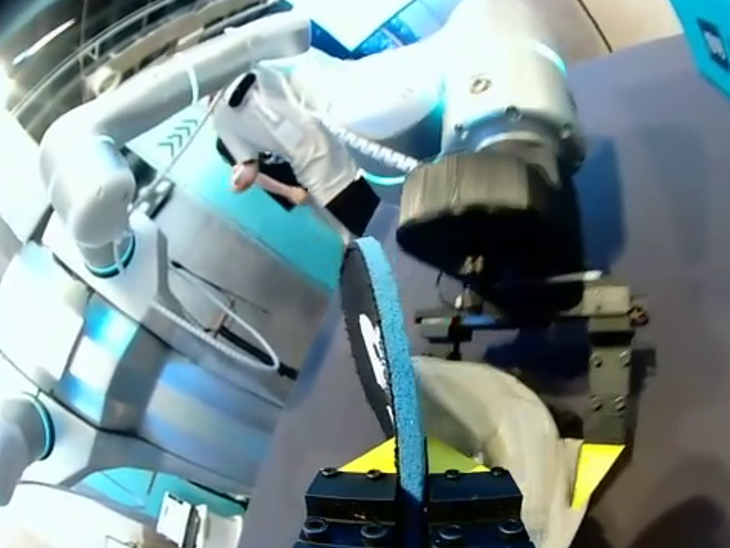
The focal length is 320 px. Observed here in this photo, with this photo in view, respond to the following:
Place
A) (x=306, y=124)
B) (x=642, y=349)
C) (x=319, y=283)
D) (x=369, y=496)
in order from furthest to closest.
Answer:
1. (x=319, y=283)
2. (x=306, y=124)
3. (x=642, y=349)
4. (x=369, y=496)

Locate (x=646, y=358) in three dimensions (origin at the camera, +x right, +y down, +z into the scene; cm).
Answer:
(16.2, 4.4, 12.9)

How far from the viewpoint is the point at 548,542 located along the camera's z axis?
90 millimetres

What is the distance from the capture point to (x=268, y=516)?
0.319 m

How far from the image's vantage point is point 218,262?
2.166 metres

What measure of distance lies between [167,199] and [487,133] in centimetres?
244.0

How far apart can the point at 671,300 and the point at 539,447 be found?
0.136 meters

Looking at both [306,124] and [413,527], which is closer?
[413,527]

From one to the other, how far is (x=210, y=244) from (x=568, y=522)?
95.41 inches

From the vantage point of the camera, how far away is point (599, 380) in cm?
11.1

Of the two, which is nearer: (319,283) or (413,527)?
(413,527)

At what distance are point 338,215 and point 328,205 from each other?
57 millimetres

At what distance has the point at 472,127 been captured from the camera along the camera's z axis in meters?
0.168

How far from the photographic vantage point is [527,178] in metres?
0.104

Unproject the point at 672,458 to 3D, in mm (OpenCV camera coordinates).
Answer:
(152, 88, 84)

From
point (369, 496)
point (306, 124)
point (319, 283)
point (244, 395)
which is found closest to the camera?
point (369, 496)

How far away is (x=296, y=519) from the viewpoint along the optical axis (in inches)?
10.91

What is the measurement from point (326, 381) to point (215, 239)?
2108 mm

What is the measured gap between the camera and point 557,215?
0.110 m

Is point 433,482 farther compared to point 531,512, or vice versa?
point 531,512

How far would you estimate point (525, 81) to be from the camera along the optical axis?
0.151 metres

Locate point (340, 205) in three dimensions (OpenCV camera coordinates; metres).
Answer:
(-0.098, -0.262, 1.224)

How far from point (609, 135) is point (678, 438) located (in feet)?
1.063
